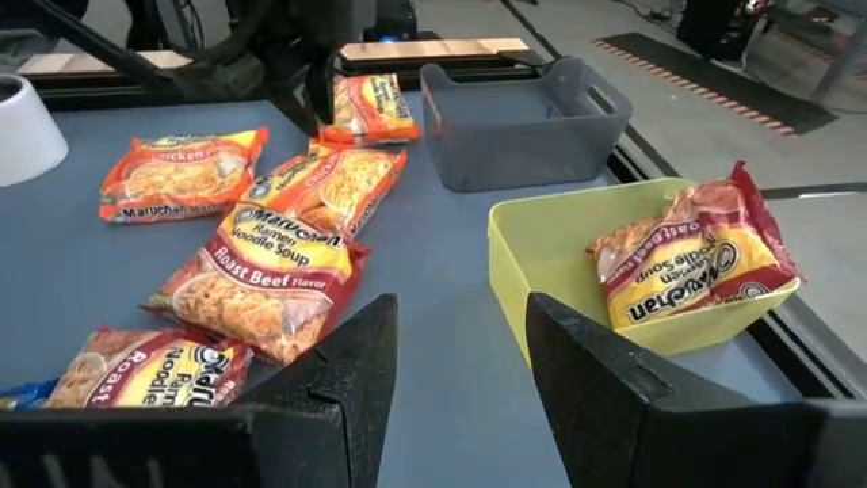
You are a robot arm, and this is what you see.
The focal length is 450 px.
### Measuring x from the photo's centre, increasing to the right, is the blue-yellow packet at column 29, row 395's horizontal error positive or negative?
Negative.

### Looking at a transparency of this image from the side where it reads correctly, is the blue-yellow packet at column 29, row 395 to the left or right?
Left.

